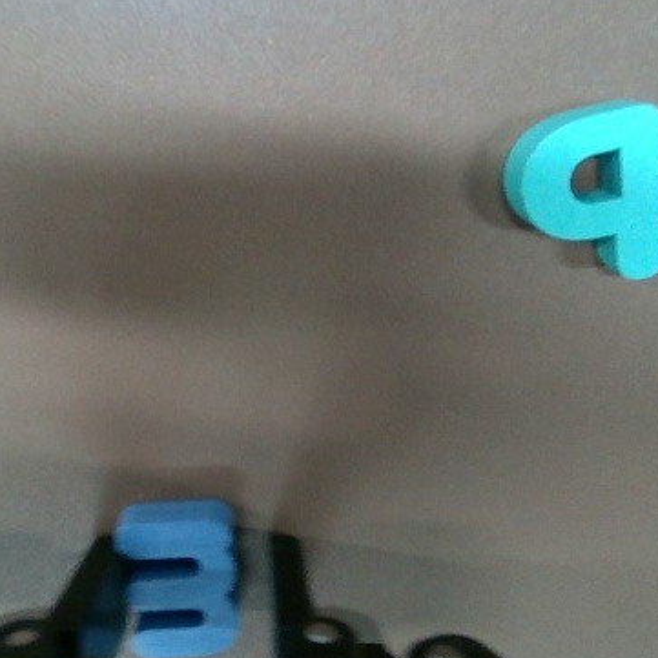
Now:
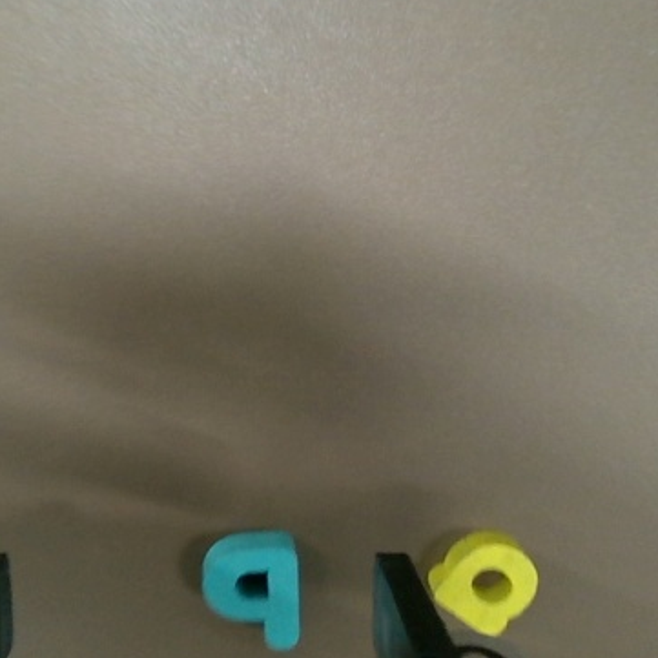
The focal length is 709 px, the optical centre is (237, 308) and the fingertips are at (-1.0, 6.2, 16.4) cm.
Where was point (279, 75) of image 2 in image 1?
out of view
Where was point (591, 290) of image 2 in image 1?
out of view
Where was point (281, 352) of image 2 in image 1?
out of view
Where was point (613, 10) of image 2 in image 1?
out of view
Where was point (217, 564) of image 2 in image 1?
[542, 150]
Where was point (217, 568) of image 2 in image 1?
[542, 158]
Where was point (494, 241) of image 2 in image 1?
out of view
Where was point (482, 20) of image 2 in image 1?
out of view
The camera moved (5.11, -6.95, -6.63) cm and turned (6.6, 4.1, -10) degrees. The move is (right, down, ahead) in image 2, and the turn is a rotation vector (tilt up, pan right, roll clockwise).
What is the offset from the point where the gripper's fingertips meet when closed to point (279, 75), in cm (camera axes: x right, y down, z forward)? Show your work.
In image 1: out of view, so can't triangulate
Estimated depth ≈ 16.3 cm
Right of the camera = (x − centre x) × depth ÷ focal length = (279 − 237) × 16.3 ÷ 709 = 1.0 cm
Down from the camera = (y − centre y) × depth ÷ focal length = (75 − 308) × 16.3 ÷ 709 = -5.4 cm
From the fingertips = (right, down, depth) − fingertips = (1.0, -5.4, 16.3) − (-1.0, 6.2, 16.4) = (2.0, -11.6, -0.1) cm
Between the fingers? no
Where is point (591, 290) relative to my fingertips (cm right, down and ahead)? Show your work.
In image 1: out of view, so can't triangulate
Estimated depth ≈ 17.7 cm
Right of the camera = (x − centre x) × depth ÷ focal length = (591 − 237) × 17.7 ÷ 709 = 8.8 cm
Down from the camera = (y − centre y) × depth ÷ focal length = (290 − 308) × 17.7 ÷ 709 = -0.4 cm
From the fingertips = (right, down, depth) − fingertips = (8.8, -0.4, 17.7) − (-1.0, 6.2, 16.4) = (9.8, -6.6, 1.3) cm
Between the fingers? no
